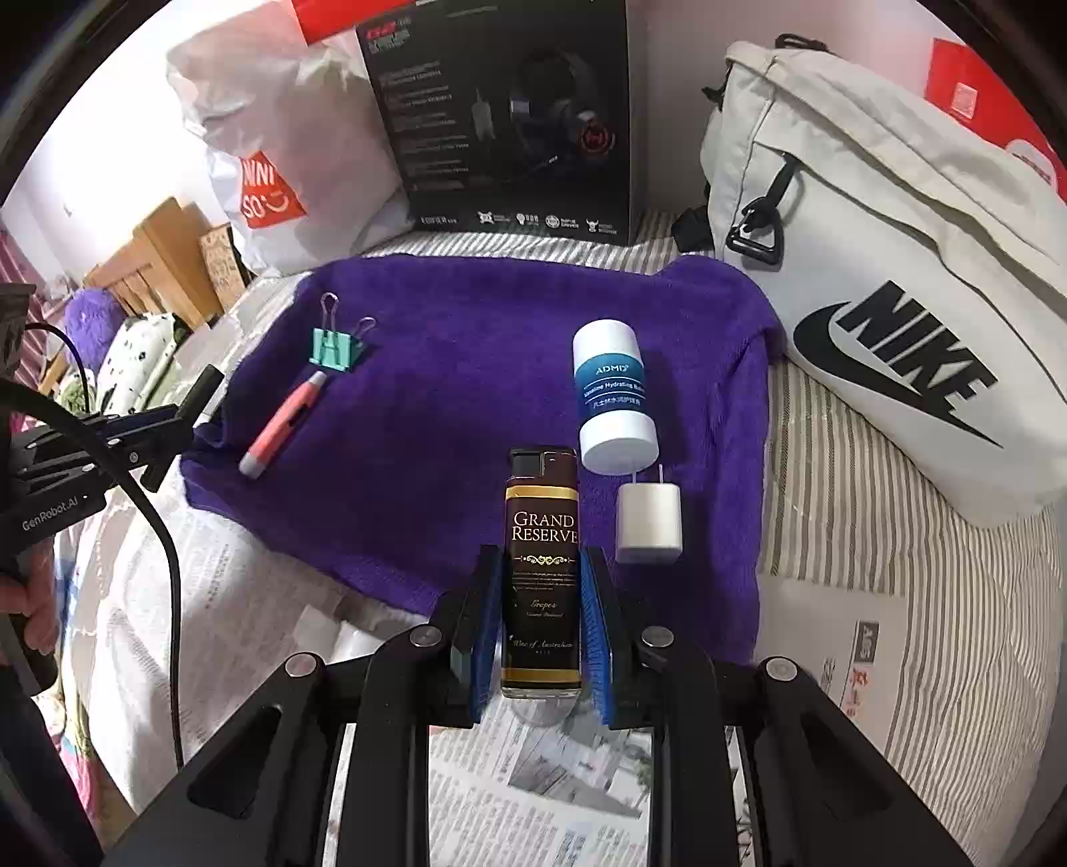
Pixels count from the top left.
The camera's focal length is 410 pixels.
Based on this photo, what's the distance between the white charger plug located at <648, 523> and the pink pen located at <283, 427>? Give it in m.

Straight line: 0.231 m.

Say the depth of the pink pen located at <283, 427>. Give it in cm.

It's about 23.3 cm away.

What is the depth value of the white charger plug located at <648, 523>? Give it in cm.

About 16.1 cm.

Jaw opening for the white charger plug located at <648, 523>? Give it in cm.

2.7 cm or so.

